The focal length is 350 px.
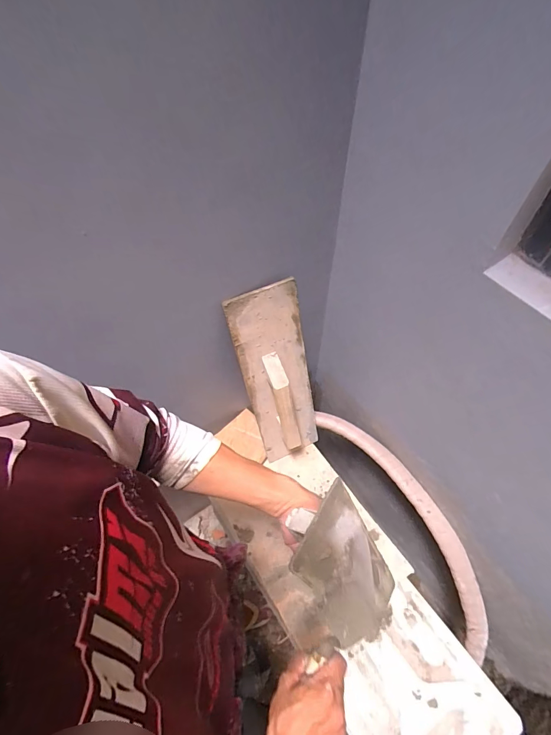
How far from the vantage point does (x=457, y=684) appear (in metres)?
0.711

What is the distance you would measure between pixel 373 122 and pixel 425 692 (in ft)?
3.384

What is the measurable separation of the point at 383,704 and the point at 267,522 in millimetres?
411

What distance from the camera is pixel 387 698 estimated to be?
70.9 centimetres

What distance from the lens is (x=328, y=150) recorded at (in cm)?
52.6

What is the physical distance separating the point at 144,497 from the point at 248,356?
0.443m

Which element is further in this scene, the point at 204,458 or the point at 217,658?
the point at 204,458

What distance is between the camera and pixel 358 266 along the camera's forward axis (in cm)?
70.0

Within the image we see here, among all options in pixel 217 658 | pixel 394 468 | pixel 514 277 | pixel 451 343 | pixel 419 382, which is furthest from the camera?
pixel 394 468

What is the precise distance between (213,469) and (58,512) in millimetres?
262

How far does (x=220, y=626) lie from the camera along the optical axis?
391 mm

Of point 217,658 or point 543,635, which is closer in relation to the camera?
point 217,658

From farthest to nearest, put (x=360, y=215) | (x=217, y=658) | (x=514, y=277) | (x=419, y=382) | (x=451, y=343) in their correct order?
(x=419, y=382), (x=451, y=343), (x=360, y=215), (x=514, y=277), (x=217, y=658)

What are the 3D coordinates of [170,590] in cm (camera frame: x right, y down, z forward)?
(-8.6, 18.3, 28.6)

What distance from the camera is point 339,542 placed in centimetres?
43.4

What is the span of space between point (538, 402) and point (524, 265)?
313mm

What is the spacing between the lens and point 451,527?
33.44 inches

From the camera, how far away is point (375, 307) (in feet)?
2.494

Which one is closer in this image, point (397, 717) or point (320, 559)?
point (320, 559)

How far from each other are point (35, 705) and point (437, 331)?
0.726 meters

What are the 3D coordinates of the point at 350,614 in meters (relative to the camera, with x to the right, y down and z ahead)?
(0.092, 0.305, 0.431)

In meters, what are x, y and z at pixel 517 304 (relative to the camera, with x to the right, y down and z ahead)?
(0.402, -0.106, 0.583)

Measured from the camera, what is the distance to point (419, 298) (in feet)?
2.204
